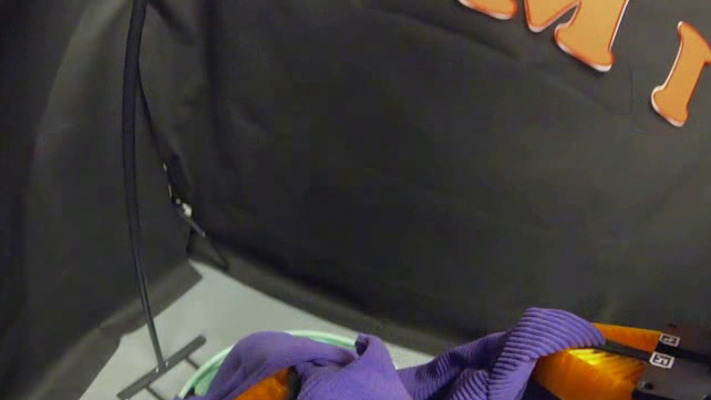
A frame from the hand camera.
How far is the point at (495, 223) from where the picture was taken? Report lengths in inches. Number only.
30.1
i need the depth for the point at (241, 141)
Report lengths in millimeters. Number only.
762
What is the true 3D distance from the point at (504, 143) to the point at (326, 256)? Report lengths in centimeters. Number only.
53.8
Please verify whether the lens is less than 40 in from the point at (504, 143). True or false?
true
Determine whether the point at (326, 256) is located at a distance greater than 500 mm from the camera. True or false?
true
